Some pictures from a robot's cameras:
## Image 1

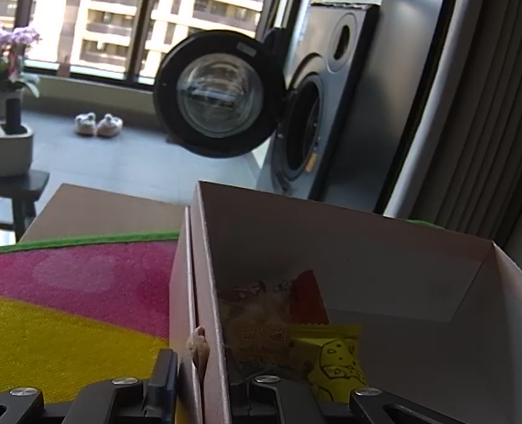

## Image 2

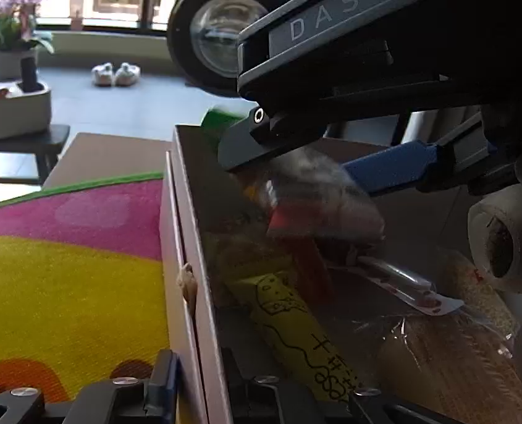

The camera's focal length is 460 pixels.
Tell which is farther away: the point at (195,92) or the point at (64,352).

the point at (195,92)

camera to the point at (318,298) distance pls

approx. 0.222 metres

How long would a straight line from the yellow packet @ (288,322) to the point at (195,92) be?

approx. 2.115 metres

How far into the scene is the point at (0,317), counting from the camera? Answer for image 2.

approx. 0.176 metres

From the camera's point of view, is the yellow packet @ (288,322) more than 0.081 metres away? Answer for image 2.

yep

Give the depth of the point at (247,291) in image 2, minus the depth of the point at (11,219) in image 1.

-0.821 metres

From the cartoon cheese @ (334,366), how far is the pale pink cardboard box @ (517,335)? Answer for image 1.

approx. 0.133 metres

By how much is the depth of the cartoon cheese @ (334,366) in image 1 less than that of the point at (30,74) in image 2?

0.807 metres

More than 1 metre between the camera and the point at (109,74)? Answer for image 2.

yep

